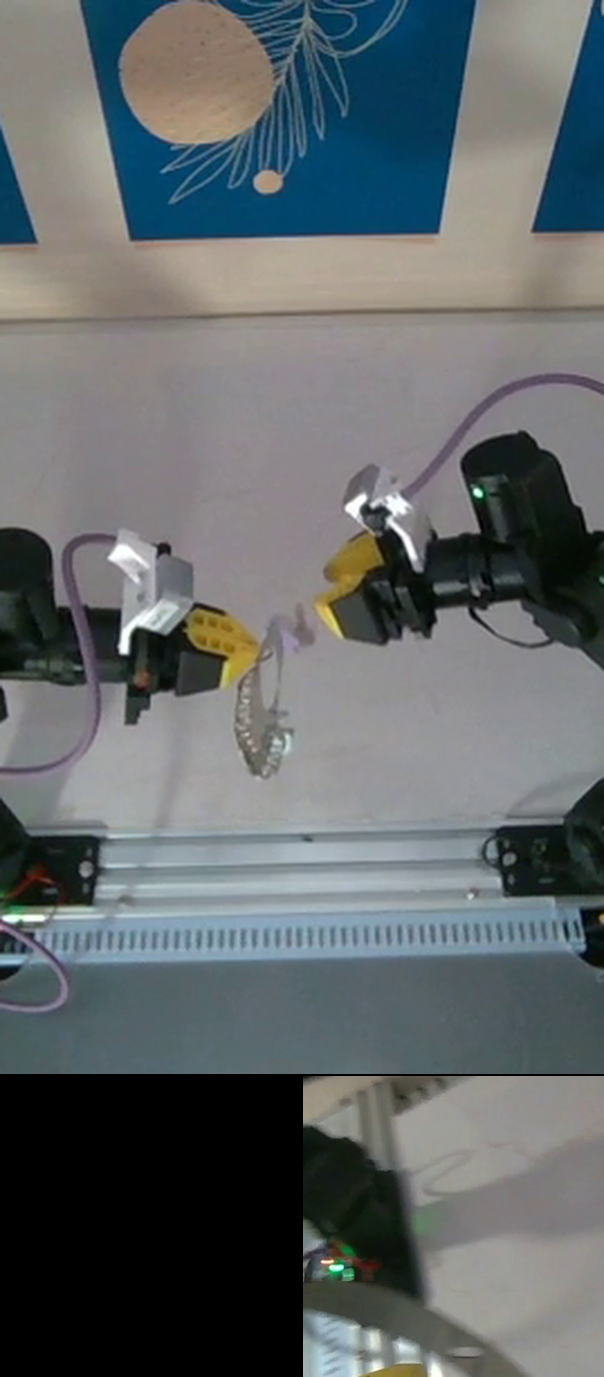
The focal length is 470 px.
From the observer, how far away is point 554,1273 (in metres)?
0.417

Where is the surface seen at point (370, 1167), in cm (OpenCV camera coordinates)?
(-7.7, -5.6, 46.2)

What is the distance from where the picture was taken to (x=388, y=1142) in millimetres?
641

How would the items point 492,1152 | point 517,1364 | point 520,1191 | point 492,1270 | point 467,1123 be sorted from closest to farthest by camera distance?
point 517,1364
point 492,1270
point 520,1191
point 492,1152
point 467,1123

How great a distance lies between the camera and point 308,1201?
42.3 cm

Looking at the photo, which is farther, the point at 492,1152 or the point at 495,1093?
the point at 495,1093

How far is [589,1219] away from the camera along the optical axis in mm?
431

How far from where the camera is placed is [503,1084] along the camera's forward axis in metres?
0.605

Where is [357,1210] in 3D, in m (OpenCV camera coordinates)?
(-0.089, -0.015, 0.463)

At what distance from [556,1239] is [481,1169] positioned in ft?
0.461

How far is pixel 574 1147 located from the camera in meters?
0.490

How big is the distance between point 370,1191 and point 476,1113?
0.650 ft

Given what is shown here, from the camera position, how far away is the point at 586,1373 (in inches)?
13.99

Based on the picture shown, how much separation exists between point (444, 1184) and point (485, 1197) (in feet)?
0.207

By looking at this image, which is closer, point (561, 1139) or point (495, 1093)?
point (561, 1139)

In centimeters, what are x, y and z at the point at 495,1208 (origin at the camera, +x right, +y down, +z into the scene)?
(4.5, -1.9, 49.3)

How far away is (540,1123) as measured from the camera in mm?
533

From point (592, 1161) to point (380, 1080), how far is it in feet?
1.332

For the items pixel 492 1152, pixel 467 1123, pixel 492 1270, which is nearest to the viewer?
pixel 492 1270

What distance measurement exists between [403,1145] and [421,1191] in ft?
0.319

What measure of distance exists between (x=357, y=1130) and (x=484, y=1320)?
0.383 metres

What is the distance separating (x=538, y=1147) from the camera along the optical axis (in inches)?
20.25
